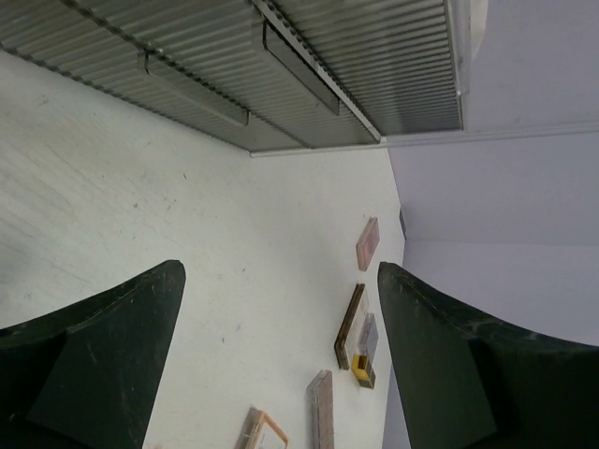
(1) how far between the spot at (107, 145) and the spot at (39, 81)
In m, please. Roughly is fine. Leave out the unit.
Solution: 0.04
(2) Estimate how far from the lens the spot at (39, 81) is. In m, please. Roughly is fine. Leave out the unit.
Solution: 0.15
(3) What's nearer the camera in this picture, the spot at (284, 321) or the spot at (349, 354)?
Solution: spot at (284, 321)
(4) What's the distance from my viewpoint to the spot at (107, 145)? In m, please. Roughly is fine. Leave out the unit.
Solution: 0.18
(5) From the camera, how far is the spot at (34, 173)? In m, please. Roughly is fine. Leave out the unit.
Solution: 0.15
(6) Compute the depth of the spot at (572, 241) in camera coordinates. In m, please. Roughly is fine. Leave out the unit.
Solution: 0.87
